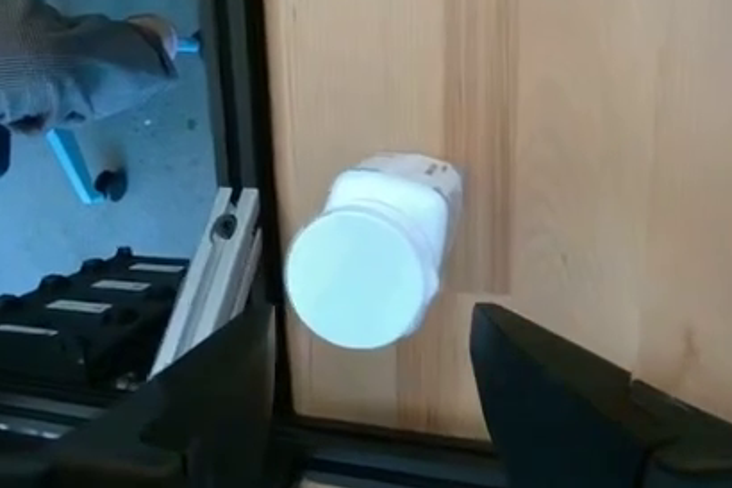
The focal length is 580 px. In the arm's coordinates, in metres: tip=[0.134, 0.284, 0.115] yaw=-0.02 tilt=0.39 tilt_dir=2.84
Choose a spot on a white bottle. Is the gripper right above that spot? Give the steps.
White bottle: at (370, 247)
Where the gripper would land: (441, 255)
Gap right in the image ≈ -0.017 m
Gap up in the image ≈ 0.003 m
Image right, in the arm's axes = (cos(yaw), sin(yaw)) = (cos(-0.02), sin(-0.02)) = (1.000, -0.020)
Image up, in the arm's axes = (-sin(yaw), cos(yaw)) = (0.020, 1.000)
Move = gap right · image right + gap up · image up = -0.017 · (1.000, -0.020) + 0.003 · (0.020, 1.000) = (-0.017, 0.003) m
Goal = tip + move = (0.134, 0.284) + (-0.017, 0.003) = (0.117, 0.287) m
Distance to move = √((-0.017)² + 0.003²) = 0.017 m
Lined up (within 0.02 m)? 0.017 < 0.02, so yes
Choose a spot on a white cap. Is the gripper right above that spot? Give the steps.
White cap: at (361, 281)
Where the gripper would land: (441, 255)
Gap right in the image ≈ -0.019 m
Gap up in the image ≈ -0.007 m
Image right, in the arm's axes = (cos(yaw), sin(yaw)) = (cos(-0.02), sin(-0.02)) = (1.000, -0.020)
Image up, in the arm's axes = (-sin(yaw), cos(yaw)) = (0.020, 1.000)
Move = gap right · image right + gap up · image up = -0.019 · (1.000, -0.020) + (-0.007) · (0.020, 1.000) = (-0.019, -0.007) m
Goal = tip + move = (0.134, 0.284) + (-0.019, -0.007) = (0.115, 0.277) m
Distance to move = √((-0.019)² + (-0.007)²) = 0.02025 m
Lined up (within 0.02 m)? 0.02025 ≥ 0.02, so no
